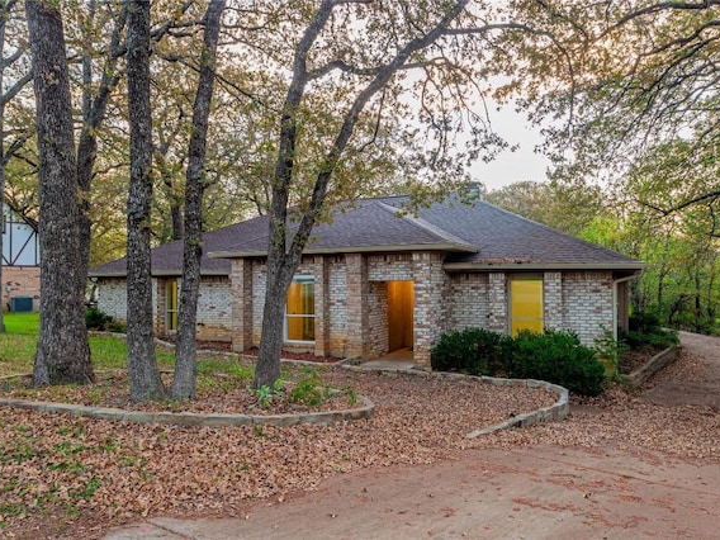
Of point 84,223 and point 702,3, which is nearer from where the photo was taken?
point 702,3

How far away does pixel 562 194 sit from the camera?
11137mm

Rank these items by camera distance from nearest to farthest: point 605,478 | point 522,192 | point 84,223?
point 605,478
point 84,223
point 522,192

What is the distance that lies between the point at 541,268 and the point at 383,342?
4.74 metres

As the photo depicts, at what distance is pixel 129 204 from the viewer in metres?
6.54

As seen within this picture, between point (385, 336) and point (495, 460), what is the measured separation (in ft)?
26.6

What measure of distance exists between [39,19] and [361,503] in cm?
794

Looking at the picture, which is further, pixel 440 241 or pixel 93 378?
pixel 440 241

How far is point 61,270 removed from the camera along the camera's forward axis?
7363 mm

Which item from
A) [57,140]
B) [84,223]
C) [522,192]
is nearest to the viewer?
[57,140]

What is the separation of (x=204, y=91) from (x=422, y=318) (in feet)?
23.5

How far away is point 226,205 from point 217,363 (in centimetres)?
1699

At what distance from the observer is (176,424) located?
18.8 ft

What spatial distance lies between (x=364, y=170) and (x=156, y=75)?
23.9 ft

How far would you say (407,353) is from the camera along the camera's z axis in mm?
13927

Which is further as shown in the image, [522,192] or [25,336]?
[522,192]

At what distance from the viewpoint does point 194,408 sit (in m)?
6.26

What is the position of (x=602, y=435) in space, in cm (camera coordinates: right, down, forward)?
(361, 246, 711)

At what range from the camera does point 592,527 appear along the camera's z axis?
148 inches

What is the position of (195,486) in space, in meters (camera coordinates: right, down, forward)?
(-1.45, 1.91, 4.31)

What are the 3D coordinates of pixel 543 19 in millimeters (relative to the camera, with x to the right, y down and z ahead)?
(3160, -4315, 8278)

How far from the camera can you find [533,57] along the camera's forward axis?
29.2 feet

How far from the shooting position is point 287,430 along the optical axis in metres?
5.91
